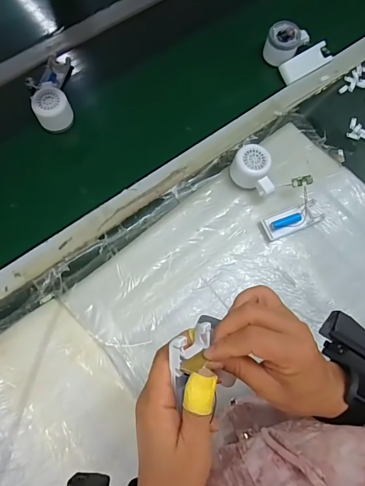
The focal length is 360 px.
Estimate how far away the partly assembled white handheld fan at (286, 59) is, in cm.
66.7
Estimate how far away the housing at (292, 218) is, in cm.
58.2
